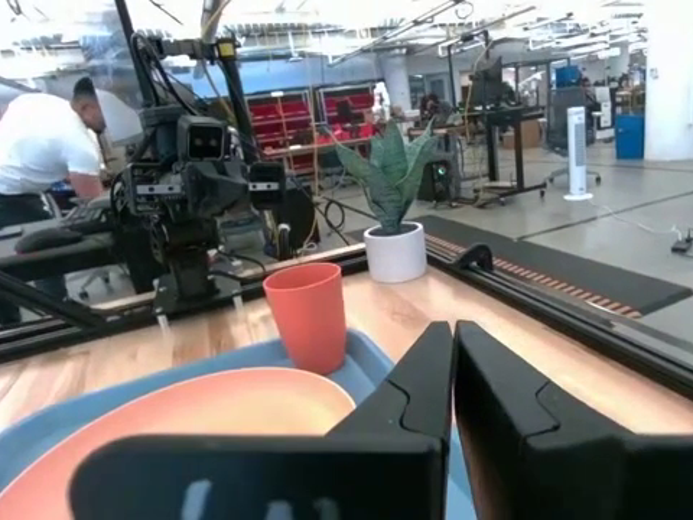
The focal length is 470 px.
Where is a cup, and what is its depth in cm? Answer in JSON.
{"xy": [322, 330], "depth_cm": 47.3}
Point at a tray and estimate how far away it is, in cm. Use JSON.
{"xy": [28, 439], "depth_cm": 43.4}
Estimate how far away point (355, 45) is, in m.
4.977
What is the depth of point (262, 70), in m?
4.811
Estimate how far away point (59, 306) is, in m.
0.628
